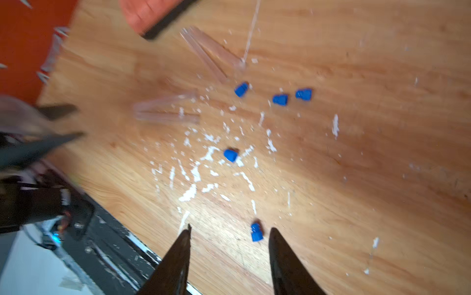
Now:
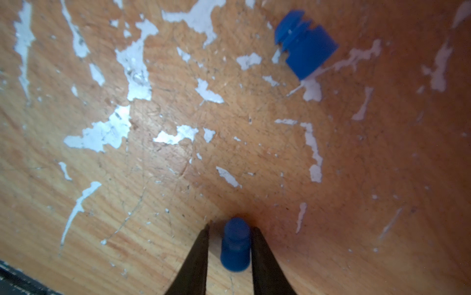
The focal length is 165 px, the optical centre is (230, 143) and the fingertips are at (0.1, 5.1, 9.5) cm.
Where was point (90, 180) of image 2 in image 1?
[186, 211]
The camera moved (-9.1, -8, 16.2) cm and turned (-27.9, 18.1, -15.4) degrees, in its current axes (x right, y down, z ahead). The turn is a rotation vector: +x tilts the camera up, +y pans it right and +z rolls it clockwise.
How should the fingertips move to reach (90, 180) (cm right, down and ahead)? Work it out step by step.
Match in image 1: (186, 211)
Lens distortion: small, but non-square pixels can throw off triangulation
Depth ~ 8.9 cm
Right of the camera ~ -7.5 cm
Down from the camera ~ 1.8 cm
Offset = (right, down, depth) - fingertips = (-7.5, 1.8, 8.9) - (0.1, 5.1, 9.5) = (-7.6, -3.3, -0.6) cm
If I closed now, would that point be between the fingertips? no
